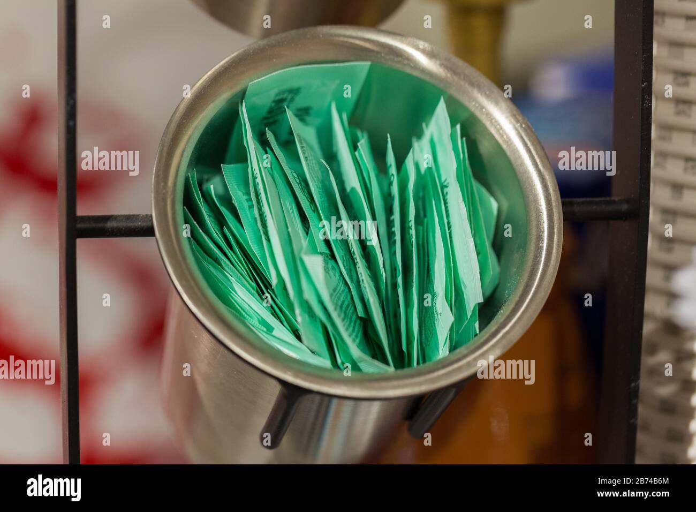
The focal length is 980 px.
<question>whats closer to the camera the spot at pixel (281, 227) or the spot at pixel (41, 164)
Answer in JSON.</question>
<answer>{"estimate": "spot at pixel (281, 227)"}</answer>
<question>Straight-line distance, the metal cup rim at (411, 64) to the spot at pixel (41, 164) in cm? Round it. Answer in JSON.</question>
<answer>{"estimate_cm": 17}</answer>
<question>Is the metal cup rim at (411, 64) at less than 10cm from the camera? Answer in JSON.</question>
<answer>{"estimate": false}</answer>
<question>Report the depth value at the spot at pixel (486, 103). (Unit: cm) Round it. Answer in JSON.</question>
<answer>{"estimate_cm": 28}</answer>
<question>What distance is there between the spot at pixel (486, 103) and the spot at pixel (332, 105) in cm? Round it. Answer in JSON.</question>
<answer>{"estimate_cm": 5}</answer>
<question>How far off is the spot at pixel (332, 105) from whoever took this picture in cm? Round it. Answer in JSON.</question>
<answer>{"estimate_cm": 30}</answer>
